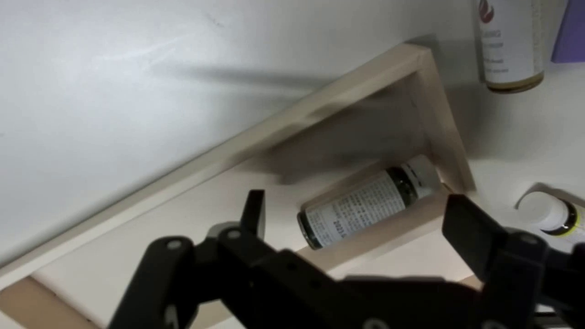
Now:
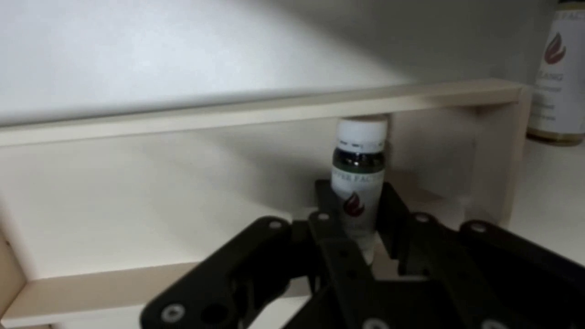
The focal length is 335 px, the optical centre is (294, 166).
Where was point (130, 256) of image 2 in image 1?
hidden
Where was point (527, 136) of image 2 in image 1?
[491, 89]
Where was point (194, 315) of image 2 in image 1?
on the gripper
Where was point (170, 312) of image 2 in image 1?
on the gripper
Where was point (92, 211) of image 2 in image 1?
hidden
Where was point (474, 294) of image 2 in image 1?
on the gripper
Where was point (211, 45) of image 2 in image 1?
[190, 121]
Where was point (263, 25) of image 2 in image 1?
[223, 90]
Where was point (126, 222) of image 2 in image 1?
hidden
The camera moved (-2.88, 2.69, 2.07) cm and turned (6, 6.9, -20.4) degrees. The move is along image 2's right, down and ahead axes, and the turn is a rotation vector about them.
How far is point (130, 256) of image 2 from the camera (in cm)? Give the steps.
Same point in image 1: hidden, so can't triangulate
Estimated depth ≈ 18.5 cm
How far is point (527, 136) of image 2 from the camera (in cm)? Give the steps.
Same point in image 1: (491, 89)
Lens distortion: small
Without the rotation = (491, 89) rotated by (-6, -6.9, 20.4) degrees = (447, 189)
Disparity in x = 447 - 527 = -80 px
Pixels from centre = 447 - 294 = 153 px
Depth = (focal length · move right - pixels from centre · move ahead) / disparity = (335 · (-2.88) - 153 · 2.07) / (-80) = (-964.8 - 316.71) / (-80) = -1281.51 / (-80) = 16.0 cm
